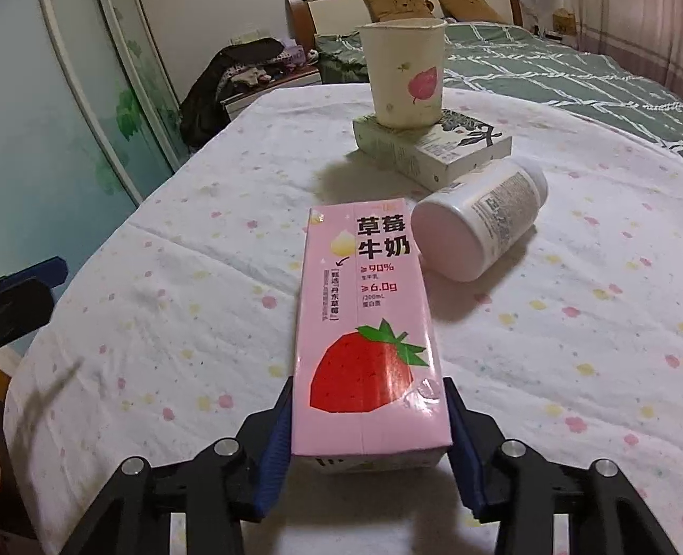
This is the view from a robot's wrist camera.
Query: Can you estimate how far point 178,54 is from point 351,78?
(A) 122.6 cm (B) 362.0 cm (C) 210.7 cm
Result: A
Query: How far is point 337,458 located from point 130,165?
(A) 127.1 cm (B) 59.7 cm (C) 28.0 cm
Result: A
Query: How far does the camera sit from point 177,500?
(A) 2.8 cm (B) 5.9 cm
Result: B
Query: the depth at point 130,165?
(A) 166.6 cm (B) 32.8 cm (C) 96.9 cm (D) 56.4 cm
Result: C
Query: what's the real distance point 177,500 to point 237,51
(A) 93.3 cm (B) 311.9 cm (C) 208.6 cm (D) 139.5 cm
Result: C
Query: In terms of depth, which comes first from the camera: point 351,78 or point 337,458?
(A) point 337,458 (B) point 351,78
Result: A
